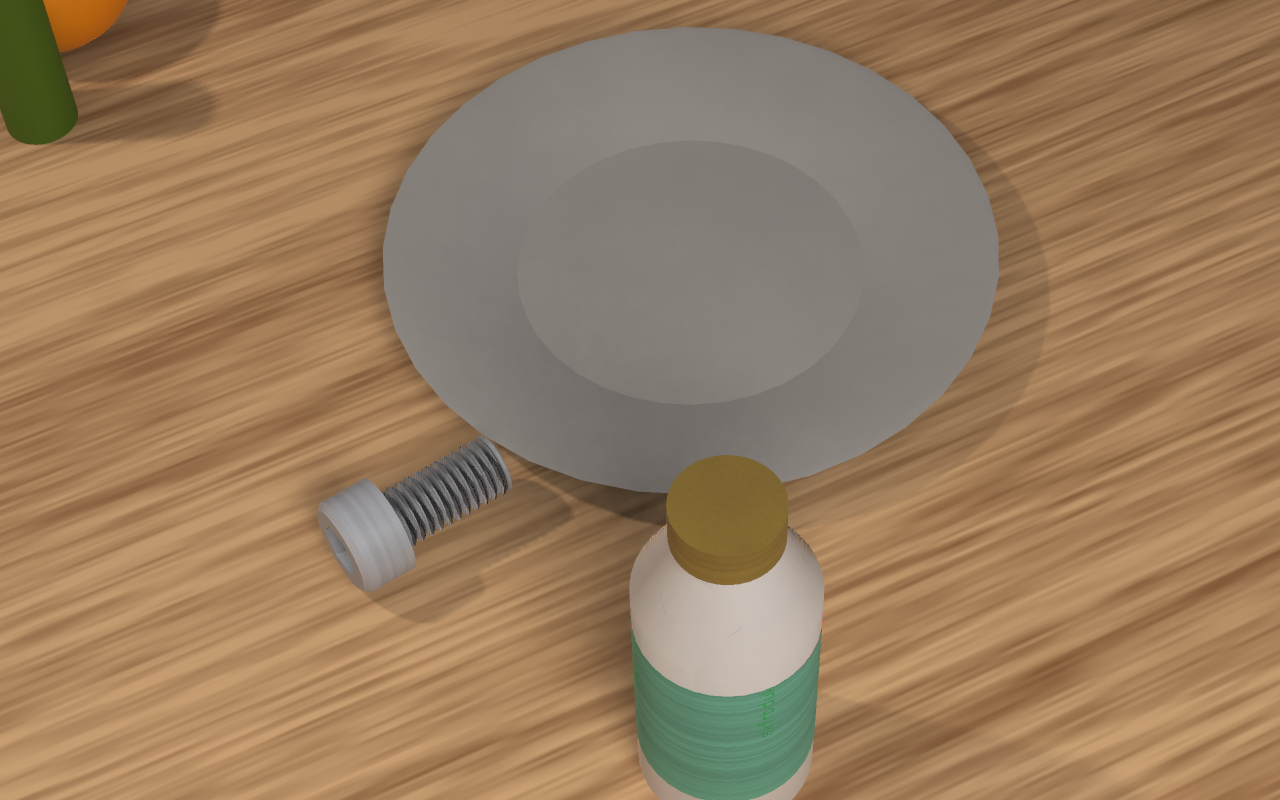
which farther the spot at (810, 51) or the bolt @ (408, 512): the spot at (810, 51)
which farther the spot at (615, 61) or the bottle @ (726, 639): the spot at (615, 61)
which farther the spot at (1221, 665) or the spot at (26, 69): the spot at (26, 69)
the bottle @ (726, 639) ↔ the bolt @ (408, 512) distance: 14.7 cm
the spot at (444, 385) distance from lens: 71.4 cm
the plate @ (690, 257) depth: 76.0 cm
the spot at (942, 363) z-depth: 71.6 cm
